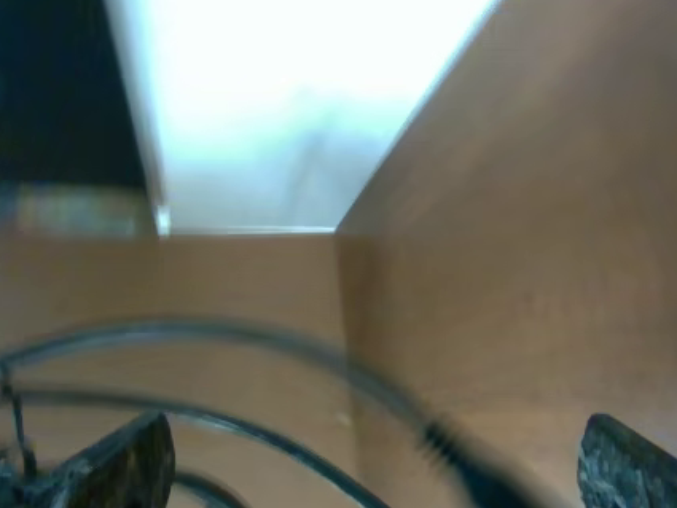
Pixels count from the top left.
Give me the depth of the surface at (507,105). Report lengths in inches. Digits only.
20.6
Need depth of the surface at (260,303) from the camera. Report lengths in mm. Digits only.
1118
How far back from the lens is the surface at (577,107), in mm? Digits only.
423
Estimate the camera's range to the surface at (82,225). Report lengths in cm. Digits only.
109.1
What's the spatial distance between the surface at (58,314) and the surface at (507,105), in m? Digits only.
0.908
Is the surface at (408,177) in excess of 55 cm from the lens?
Yes
